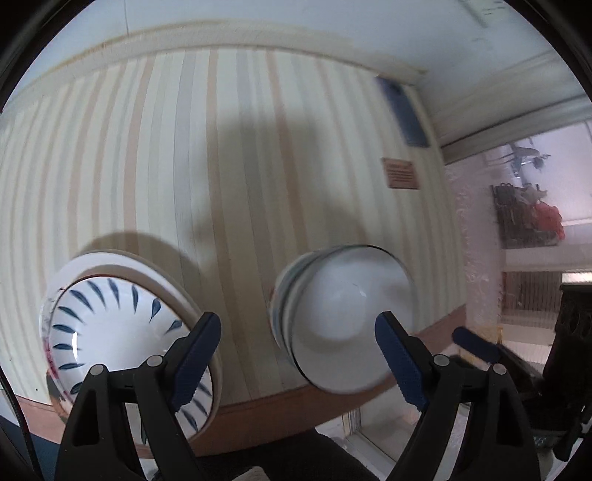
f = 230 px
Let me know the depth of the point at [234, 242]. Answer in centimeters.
~21.8 cm

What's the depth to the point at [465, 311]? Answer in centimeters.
~36.4 cm

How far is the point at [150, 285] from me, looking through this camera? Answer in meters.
~0.152 m

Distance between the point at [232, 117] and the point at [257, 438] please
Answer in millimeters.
~392 mm

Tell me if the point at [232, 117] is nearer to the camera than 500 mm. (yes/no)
yes

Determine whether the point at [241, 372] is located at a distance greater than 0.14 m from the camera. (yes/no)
yes

